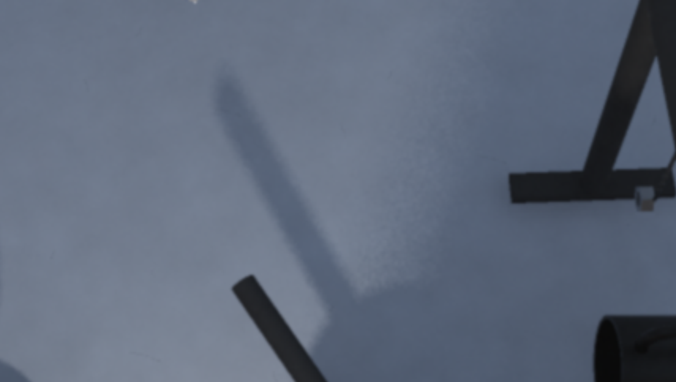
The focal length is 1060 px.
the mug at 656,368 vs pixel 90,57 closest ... the mug at 656,368
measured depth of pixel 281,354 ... 84.4 cm
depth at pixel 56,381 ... 95.4 cm
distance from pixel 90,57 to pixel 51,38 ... 5.2 cm
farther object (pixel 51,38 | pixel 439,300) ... pixel 51,38
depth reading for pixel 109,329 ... 97.8 cm
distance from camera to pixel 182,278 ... 100.2 cm
